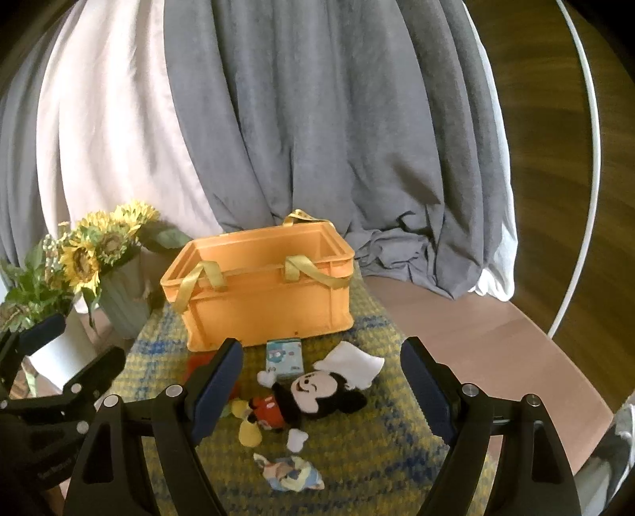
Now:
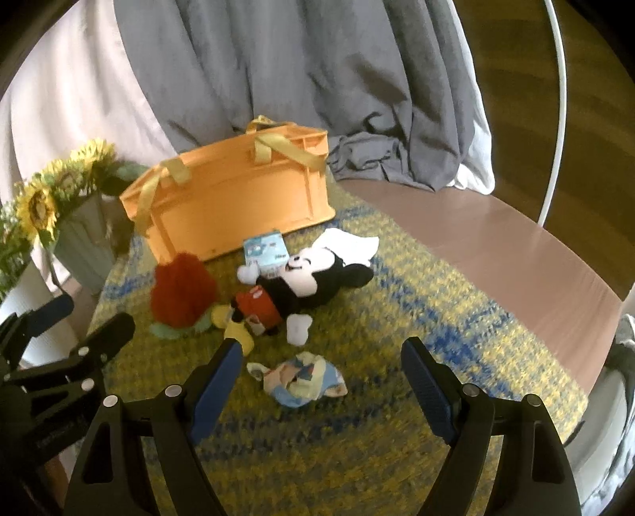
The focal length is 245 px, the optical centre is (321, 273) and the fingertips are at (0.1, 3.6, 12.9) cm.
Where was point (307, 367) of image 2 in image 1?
[296, 470]
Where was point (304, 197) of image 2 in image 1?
[326, 309]
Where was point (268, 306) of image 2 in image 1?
[277, 415]
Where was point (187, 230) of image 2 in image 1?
[218, 321]
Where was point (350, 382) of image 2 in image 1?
[327, 481]
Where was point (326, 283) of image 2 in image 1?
[327, 405]
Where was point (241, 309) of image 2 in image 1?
[255, 413]
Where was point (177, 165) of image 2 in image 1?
[214, 270]
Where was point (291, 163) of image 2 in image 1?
[317, 282]
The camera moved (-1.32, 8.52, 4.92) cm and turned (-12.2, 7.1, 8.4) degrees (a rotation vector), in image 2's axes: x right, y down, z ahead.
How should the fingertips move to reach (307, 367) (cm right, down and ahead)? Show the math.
Match in image 1: (296, 470)
Lens distortion: too large to triangulate
Estimated depth ~ 15.9 cm
Right of the camera ~ -0.9 cm
Down from the camera ~ 6.5 cm
Offset = (right, down, depth) - fingertips = (-0.9, 6.5, 15.9) - (0.1, 3.6, 12.9) = (-1.0, 2.9, 3.0) cm
Would closing now pinch that exact spot? no
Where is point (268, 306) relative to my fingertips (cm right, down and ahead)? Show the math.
Match in image 1: (277, 415)
Lens distortion: too large to triangulate
Estimated depth ~ 20.9 cm
Right of the camera = (x - centre x) * depth / focal length = (268 - 321) * 20.9 / 245 = -4.5 cm
Down from the camera = (y - centre y) * depth / focal length = (306 - 273) * 20.9 / 245 = 2.8 cm
Offset = (right, down, depth) - fingertips = (-4.5, 2.8, 20.9) - (0.1, 3.6, 12.9) = (-4.6, -0.8, 8.0) cm
Would closing now pinch that exact spot? no
